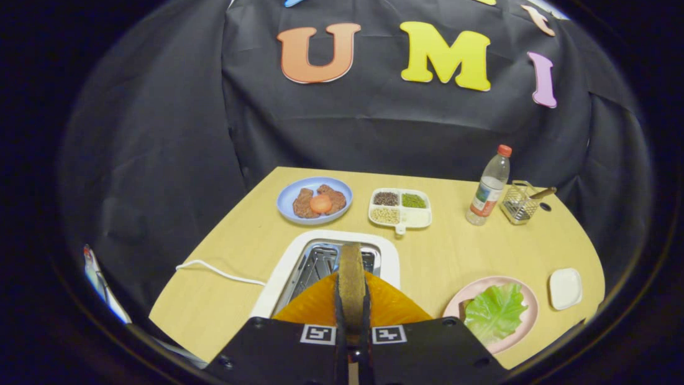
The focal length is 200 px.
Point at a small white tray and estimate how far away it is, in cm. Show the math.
Pixel: (415, 216)
Opposite edges: (368, 208), (431, 215)
Size in the image = √((431 - 368)² + (215 - 208)²) = 63 px
Actual size ≈ 15.6 cm
Distance = focal length × actual size / size in the image = 200 × 15.6 / 63 = 49.5 cm
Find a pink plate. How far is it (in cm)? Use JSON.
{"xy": [481, 284], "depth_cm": 26.0}
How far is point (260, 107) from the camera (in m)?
0.65
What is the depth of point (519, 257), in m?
0.32
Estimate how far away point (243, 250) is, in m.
0.37
